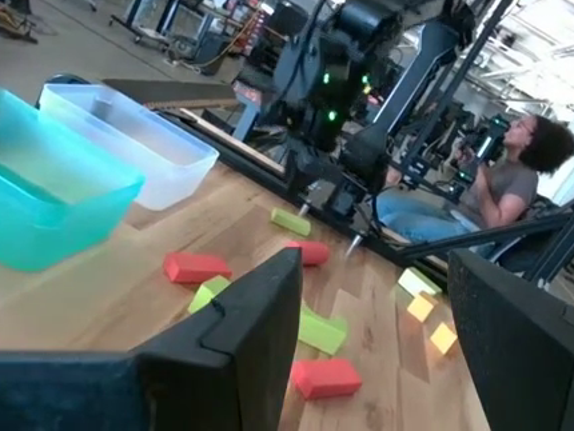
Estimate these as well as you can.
Which of the teal bin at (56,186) and the red block at (323,378) is closer to the fingertips?
The red block.
